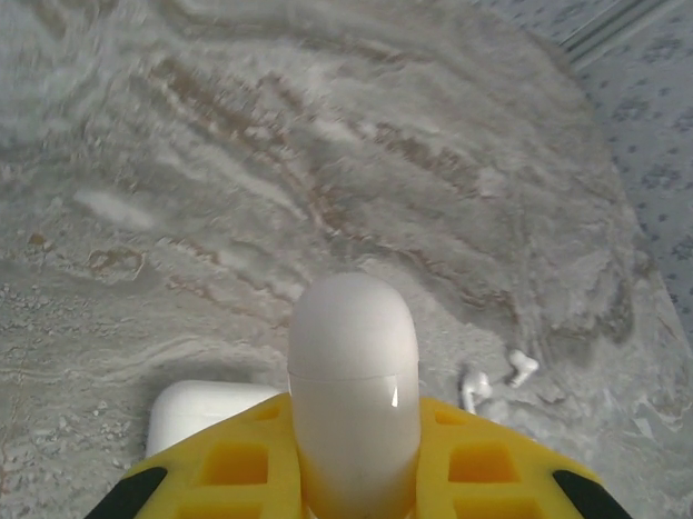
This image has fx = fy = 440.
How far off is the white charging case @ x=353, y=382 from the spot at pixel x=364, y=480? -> approximately 14 millimetres
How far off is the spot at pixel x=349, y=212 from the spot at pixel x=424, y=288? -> approximately 76 millimetres
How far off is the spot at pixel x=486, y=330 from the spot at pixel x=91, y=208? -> approximately 273 millimetres
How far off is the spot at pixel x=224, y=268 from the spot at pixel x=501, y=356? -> approximately 225 millimetres
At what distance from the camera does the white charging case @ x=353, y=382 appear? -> approximately 60 millimetres
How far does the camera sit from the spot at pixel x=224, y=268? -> approximately 219 millimetres
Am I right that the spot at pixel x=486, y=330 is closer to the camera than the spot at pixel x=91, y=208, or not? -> no
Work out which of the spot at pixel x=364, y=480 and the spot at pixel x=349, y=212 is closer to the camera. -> the spot at pixel x=364, y=480
